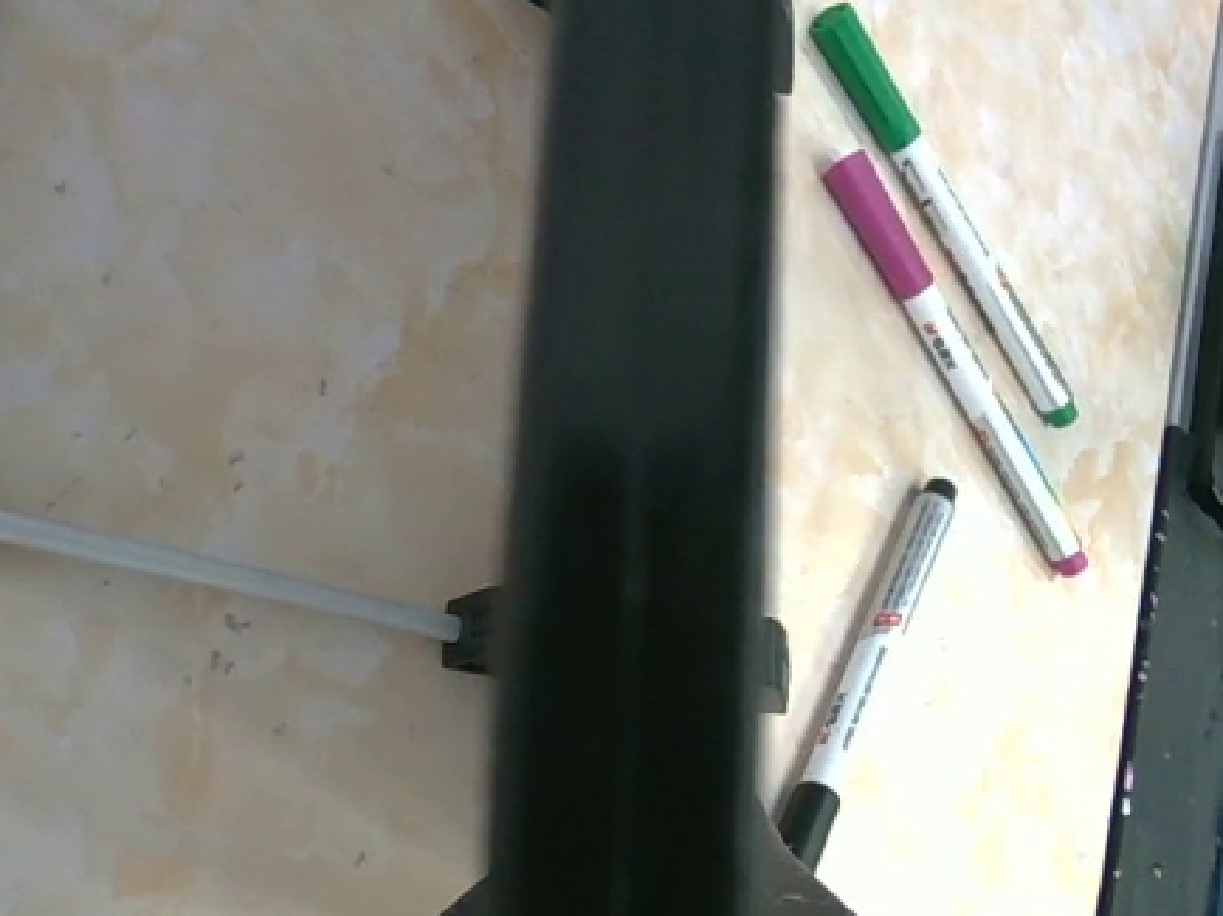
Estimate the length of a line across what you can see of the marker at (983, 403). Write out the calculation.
True span ≈ 14.0 cm
Endpoints: (840, 159), (1081, 569)
Span in the image = √((1081 − 840)² + (569 − 159)²) = 476 px
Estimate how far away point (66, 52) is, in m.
0.197
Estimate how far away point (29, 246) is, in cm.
18.8
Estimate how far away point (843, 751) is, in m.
0.282
